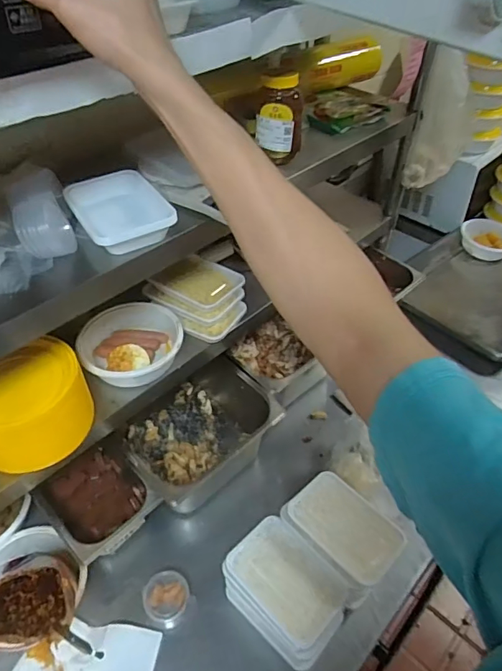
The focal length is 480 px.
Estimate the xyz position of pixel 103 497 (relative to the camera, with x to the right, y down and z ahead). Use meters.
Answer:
(-0.264, 0.290, 0.873)

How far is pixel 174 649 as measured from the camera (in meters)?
0.75

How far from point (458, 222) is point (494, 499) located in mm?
1510

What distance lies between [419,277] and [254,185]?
901mm

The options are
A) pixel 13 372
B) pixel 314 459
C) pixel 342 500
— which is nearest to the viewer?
pixel 13 372

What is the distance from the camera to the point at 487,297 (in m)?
1.44

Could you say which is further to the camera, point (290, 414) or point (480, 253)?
point (480, 253)

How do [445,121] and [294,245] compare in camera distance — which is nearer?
[294,245]

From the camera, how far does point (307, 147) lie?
0.98 metres

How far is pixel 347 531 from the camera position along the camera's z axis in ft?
2.47

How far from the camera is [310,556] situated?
29.13 inches

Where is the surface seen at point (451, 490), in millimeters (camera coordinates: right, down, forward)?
(113, 87, 272)

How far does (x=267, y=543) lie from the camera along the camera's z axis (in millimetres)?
753

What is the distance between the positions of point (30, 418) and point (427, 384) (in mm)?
570

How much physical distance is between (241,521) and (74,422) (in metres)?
0.37

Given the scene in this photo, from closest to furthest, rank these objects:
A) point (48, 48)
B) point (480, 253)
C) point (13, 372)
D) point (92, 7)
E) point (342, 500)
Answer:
1. point (92, 7)
2. point (48, 48)
3. point (13, 372)
4. point (342, 500)
5. point (480, 253)

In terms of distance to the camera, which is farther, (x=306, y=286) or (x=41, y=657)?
(x=41, y=657)

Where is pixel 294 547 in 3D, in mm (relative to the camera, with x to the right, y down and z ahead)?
(68, 327, 751)

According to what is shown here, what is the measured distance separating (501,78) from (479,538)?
155.4 centimetres

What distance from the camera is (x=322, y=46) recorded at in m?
1.11

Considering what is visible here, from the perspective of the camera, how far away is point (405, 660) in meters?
1.38

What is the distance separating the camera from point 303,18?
63.3cm

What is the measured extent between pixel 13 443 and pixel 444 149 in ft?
3.54
